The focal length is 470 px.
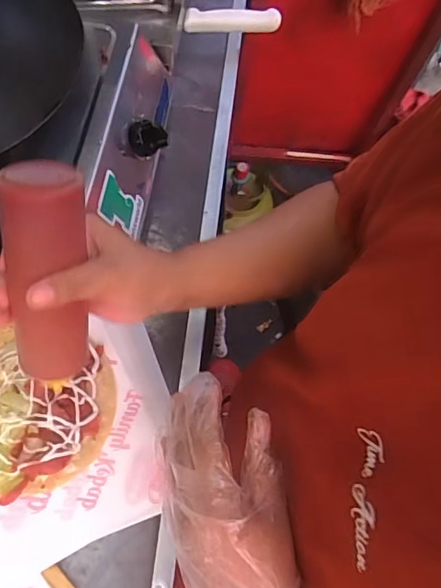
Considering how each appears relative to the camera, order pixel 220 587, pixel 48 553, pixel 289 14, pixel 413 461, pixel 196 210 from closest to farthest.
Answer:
pixel 413 461
pixel 220 587
pixel 48 553
pixel 196 210
pixel 289 14

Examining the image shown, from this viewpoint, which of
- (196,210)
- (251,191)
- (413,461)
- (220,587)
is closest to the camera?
(413,461)

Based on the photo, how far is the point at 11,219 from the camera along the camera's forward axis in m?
0.294

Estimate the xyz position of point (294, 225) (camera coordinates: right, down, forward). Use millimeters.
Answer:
(68, -65, 451)

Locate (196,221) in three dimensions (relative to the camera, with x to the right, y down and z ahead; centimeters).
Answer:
(-3.1, -9.2, 59.4)

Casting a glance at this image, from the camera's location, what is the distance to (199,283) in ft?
1.353

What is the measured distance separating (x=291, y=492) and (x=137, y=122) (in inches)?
16.34

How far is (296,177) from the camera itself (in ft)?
5.484

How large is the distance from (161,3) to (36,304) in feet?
1.872

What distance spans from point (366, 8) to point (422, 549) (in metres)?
1.099

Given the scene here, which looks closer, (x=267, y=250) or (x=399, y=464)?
(x=399, y=464)

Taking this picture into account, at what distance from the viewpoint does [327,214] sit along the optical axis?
0.456m

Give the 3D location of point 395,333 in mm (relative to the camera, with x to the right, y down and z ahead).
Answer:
(91, 21, 259)

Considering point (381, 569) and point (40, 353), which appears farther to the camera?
point (40, 353)

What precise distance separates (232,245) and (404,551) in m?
0.270

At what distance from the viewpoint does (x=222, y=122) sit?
657 mm

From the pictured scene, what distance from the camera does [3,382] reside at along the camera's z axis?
1.537 ft

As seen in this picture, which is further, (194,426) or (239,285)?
(239,285)

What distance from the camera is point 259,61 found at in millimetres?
1202

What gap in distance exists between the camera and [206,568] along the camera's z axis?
0.312m

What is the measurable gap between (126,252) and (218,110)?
0.382 metres

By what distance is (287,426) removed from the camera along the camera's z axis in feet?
1.208

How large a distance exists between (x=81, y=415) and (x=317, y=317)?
26.4 centimetres
